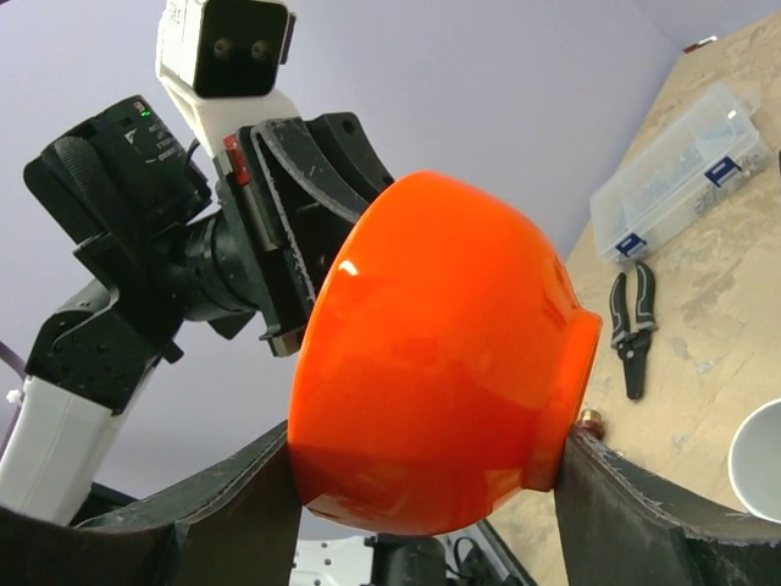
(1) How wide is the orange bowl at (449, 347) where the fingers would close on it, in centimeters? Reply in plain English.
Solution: The estimated width of the orange bowl at (449, 347) is 6.6 centimeters.
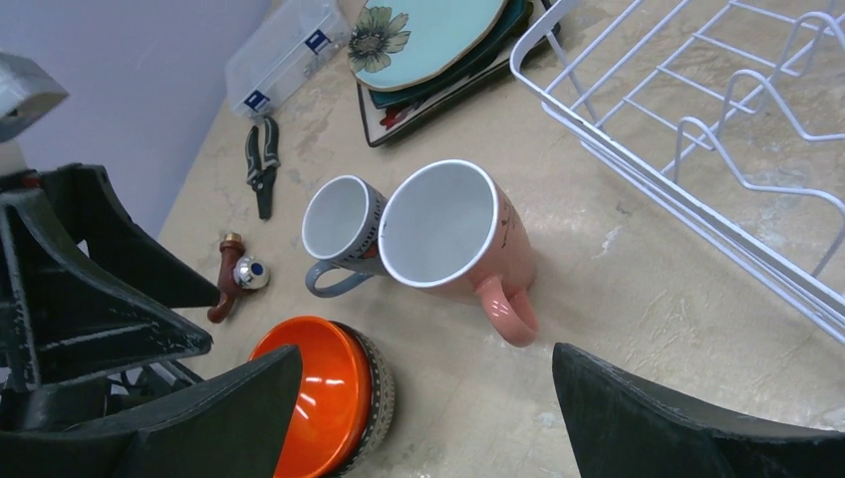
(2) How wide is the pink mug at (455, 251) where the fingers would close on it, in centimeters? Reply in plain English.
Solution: The estimated width of the pink mug at (455, 251) is 6.5 centimeters.
